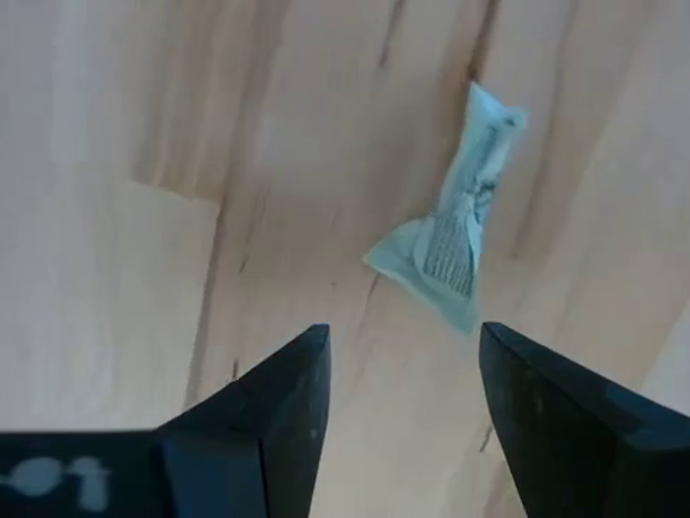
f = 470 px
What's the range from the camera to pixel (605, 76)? That's 4.2 in.
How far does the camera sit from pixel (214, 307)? 5.1 in or so.
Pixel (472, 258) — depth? About 4.3 in.
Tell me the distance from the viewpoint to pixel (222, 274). It's about 5.0 in away.
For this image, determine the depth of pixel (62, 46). Roughly 4.3 in from the viewpoint.
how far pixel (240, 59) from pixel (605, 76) Looks like 3.4 in.
